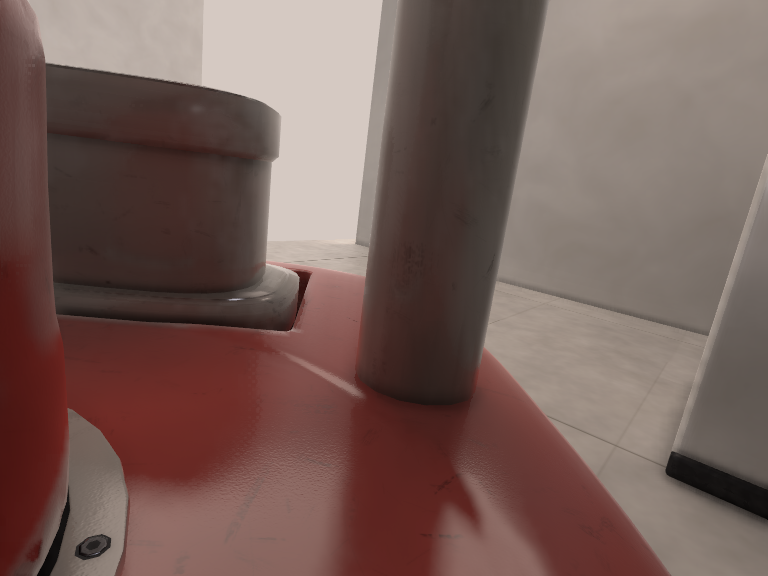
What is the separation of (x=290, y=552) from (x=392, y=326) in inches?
3.23

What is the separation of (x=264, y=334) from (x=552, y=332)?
5.720 ft

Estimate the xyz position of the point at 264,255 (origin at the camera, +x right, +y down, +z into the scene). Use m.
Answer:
(-0.077, -0.021, 0.280)

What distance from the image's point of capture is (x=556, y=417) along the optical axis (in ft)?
3.544

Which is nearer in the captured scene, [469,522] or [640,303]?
[469,522]

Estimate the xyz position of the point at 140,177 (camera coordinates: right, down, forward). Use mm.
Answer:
(-118, -54, 212)

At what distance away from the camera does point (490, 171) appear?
145 mm

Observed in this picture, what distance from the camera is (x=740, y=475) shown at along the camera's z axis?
83.1 centimetres

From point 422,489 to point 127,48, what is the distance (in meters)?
5.171

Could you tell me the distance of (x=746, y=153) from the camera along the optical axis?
1887 mm

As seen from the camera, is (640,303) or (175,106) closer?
(175,106)

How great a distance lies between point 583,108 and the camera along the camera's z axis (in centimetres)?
227.7

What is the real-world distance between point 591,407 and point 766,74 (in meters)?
1.726

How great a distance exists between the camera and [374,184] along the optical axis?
10.592ft

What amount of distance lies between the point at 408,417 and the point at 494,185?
8.5cm

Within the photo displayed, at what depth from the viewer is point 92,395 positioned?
0.142 m

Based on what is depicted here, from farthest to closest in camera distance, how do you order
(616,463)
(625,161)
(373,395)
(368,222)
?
1. (368,222)
2. (625,161)
3. (616,463)
4. (373,395)

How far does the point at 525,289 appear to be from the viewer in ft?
8.365

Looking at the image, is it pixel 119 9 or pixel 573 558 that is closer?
pixel 573 558

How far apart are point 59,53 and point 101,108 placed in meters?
4.794

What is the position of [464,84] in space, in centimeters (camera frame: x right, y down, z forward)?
(2.5, -6.4, 13.7)

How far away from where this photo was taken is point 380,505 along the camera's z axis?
11.1 centimetres

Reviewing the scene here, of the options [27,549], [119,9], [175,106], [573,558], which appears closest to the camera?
[27,549]
